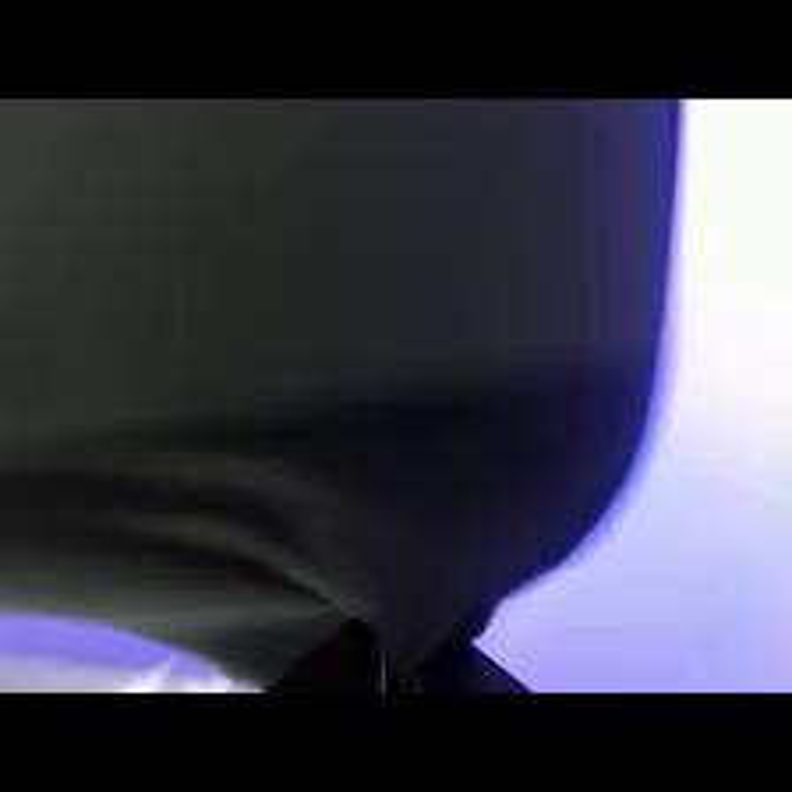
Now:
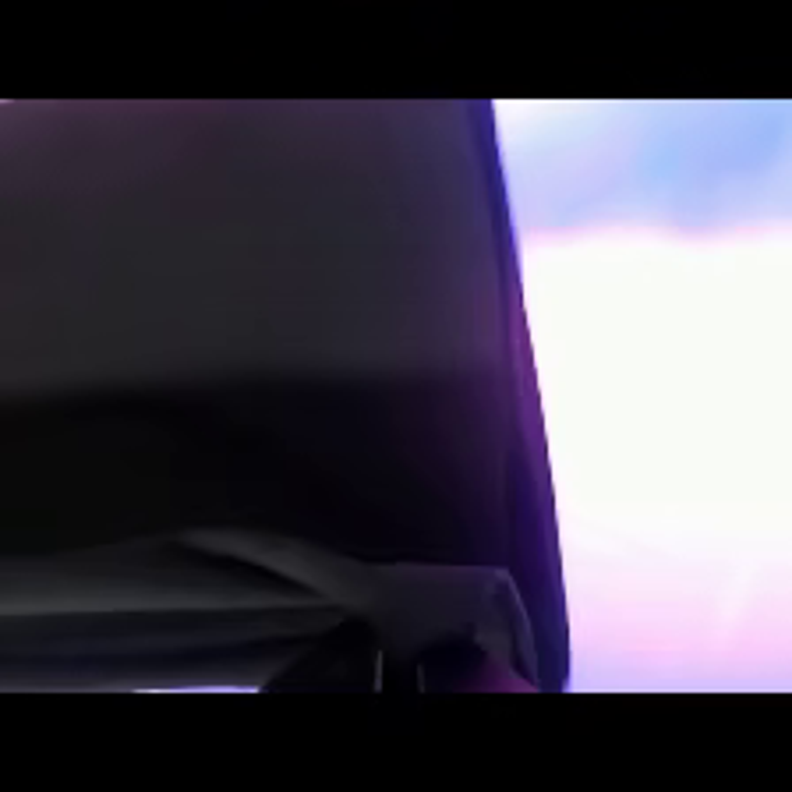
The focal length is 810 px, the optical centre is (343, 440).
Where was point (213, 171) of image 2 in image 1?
out of view
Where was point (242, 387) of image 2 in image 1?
out of view
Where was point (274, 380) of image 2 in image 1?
out of view
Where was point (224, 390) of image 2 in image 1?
out of view
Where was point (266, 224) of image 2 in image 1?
out of view
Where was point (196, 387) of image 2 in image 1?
out of view
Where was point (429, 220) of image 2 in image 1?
out of view
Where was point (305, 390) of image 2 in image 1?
out of view
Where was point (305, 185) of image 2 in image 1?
out of view
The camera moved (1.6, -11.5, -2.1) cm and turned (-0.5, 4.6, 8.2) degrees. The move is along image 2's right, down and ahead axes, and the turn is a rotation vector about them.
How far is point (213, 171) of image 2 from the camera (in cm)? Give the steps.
Same point in image 1: out of view, so can't triangulate
Estimated depth ≈ 20.2 cm
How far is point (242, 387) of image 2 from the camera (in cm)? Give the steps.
Same point in image 1: out of view, so can't triangulate
Estimated depth ≈ 21.1 cm
